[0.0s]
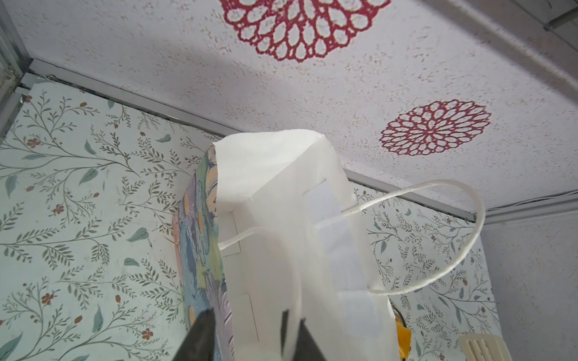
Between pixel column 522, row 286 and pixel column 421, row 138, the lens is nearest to pixel column 421, row 138.
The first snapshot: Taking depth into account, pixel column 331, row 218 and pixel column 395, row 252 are 415 mm apart.
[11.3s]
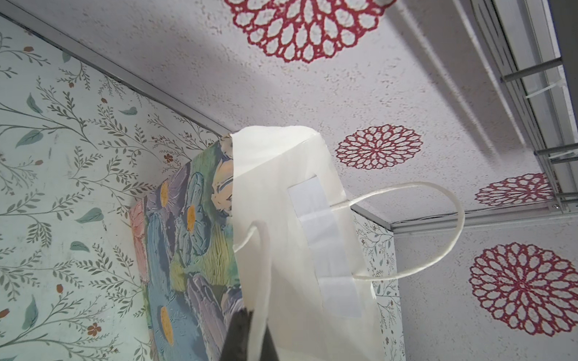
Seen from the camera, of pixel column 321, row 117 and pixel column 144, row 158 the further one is pixel column 321, row 117.
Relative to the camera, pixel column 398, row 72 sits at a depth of 405 mm.
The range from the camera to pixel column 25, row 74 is 274 mm.
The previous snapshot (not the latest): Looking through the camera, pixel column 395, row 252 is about 589 mm away.
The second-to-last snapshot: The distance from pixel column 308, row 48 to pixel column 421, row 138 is 308 mm.
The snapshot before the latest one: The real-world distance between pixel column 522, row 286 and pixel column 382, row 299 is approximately 775 mm.
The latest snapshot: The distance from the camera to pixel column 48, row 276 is 247 mm.
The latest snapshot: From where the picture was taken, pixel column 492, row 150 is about 568 mm away.
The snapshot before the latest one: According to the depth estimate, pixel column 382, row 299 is 204 mm from the camera.
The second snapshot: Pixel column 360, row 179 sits 705 mm from the camera.
